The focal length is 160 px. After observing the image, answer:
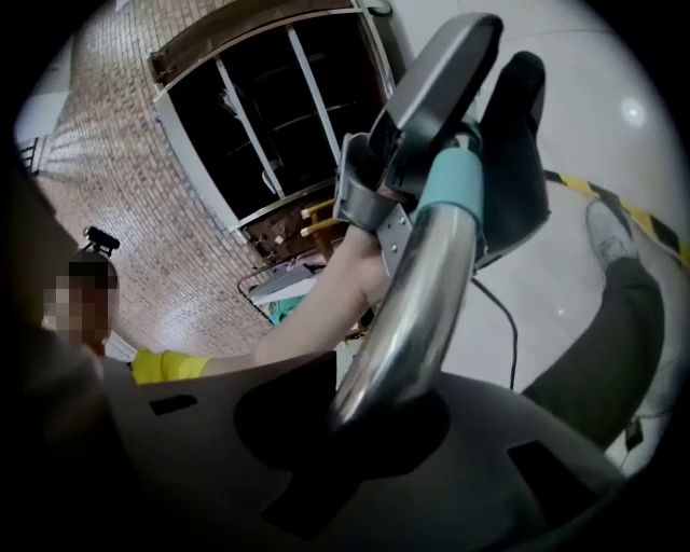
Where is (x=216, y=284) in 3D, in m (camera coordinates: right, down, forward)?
(-1.260, 0.096, 1.330)

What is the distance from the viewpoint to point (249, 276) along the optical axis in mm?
1153

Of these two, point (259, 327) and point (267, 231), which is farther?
point (259, 327)

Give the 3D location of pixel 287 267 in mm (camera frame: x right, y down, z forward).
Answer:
(-390, -41, 1039)

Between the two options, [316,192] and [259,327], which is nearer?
[316,192]

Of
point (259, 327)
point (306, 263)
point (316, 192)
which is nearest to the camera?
point (316, 192)

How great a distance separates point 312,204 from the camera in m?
0.690

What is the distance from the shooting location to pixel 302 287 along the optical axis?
983mm

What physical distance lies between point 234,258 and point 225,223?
715 mm

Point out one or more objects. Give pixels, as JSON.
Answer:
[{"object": "shiny metal pole", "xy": [410, 314]}]

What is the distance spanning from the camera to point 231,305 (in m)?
1.529

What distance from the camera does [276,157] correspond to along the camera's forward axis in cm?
82.2

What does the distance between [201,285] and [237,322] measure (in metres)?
0.640

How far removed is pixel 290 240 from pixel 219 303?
139.1 centimetres

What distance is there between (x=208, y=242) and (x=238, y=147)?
2.579ft

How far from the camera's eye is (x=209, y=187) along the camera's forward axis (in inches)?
20.27

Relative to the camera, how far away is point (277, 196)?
65.8cm

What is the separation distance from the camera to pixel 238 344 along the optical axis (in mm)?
1978
